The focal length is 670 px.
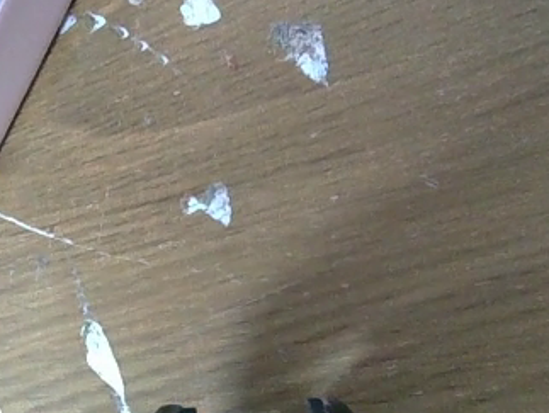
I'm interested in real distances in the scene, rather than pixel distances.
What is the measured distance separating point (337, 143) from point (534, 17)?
0.098 ft

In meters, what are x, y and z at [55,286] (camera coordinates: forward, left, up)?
(0.121, 0.041, -0.015)

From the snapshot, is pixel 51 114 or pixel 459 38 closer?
pixel 459 38

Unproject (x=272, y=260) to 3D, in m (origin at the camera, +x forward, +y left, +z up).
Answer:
(0.101, 0.000, -0.008)

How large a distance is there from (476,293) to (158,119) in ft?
0.186

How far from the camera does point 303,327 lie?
99mm

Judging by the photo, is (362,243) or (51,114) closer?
(362,243)

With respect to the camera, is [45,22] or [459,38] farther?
[45,22]

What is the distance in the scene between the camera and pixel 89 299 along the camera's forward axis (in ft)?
0.386

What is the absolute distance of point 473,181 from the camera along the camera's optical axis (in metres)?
0.087

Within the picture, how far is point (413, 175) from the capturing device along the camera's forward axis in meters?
0.091

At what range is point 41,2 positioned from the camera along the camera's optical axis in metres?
0.111

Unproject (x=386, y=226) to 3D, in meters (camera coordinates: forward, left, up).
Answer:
(0.093, -0.015, -0.003)

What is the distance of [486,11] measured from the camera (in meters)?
0.086

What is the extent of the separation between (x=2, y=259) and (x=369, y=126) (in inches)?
3.05

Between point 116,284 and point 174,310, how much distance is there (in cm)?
1.3

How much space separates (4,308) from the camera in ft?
0.418

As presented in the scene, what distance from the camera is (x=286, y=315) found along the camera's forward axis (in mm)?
100

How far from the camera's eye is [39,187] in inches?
4.83

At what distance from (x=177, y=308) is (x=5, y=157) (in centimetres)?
4.8
